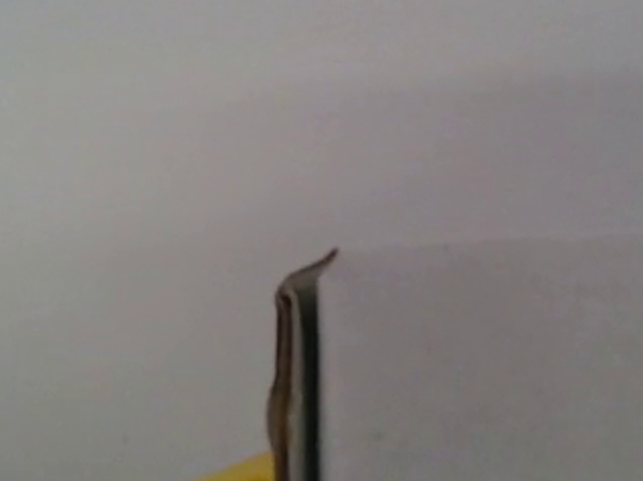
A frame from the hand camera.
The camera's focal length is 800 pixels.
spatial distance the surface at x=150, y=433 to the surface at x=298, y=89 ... 8.7 cm
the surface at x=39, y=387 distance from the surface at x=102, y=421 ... 1.6 cm
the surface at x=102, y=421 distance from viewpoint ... 16.7 cm
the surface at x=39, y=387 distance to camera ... 17.0 cm
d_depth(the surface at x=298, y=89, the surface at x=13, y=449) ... 2.8 cm
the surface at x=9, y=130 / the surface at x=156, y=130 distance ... 3.7 cm
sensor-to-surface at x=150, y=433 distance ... 16.5 cm
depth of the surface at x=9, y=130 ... 19.4 cm
